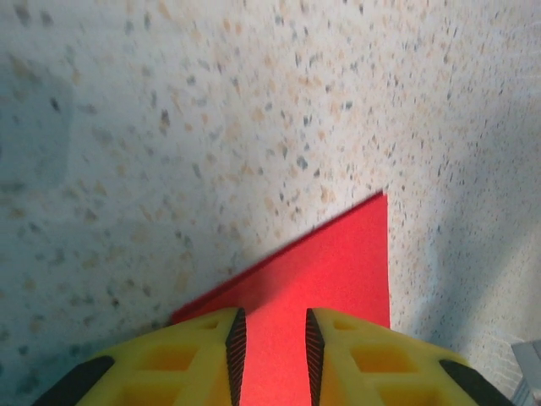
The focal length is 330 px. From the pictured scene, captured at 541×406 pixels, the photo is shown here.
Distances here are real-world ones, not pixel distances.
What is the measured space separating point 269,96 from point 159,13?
3.3cm

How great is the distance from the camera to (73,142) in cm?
6.2

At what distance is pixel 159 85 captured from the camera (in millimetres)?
70

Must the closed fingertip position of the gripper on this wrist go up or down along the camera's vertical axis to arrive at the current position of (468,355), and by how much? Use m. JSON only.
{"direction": "down", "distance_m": 0.084}

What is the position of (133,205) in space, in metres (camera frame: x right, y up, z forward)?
(-0.030, -0.001, 0.071)

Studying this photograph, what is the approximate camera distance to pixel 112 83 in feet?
0.212

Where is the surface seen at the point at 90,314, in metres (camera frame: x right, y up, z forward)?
(-0.038, -0.024, 0.069)

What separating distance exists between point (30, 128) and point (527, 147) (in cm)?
32.0

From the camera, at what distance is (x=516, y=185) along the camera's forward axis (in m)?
0.259

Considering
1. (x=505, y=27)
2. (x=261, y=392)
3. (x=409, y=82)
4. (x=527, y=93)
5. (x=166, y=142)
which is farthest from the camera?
(x=527, y=93)

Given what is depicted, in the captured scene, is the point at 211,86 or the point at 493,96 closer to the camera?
the point at 211,86

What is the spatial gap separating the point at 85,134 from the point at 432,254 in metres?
0.171

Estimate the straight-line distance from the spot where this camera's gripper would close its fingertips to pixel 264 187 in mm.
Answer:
39

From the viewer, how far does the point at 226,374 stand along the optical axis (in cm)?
6.7

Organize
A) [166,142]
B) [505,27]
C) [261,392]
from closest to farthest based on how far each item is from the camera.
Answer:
[166,142], [261,392], [505,27]

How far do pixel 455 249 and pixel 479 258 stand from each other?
5.0 cm

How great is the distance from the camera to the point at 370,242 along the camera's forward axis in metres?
0.133

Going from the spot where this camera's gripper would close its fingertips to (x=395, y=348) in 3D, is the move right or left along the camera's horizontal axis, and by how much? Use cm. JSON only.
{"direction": "right", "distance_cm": 2.4}

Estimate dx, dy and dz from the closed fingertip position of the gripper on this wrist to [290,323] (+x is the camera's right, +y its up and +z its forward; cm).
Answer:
(0.5, -0.6, 1.7)

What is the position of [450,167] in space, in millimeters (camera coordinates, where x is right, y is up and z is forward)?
(95, 18, 172)

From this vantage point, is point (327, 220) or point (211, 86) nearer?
point (211, 86)

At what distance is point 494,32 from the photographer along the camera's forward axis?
18.1 cm

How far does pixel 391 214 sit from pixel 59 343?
12.4 cm

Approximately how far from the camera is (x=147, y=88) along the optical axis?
0.227 ft

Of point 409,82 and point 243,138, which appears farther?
point 409,82

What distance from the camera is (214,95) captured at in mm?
79

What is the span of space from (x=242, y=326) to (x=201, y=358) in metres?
0.024
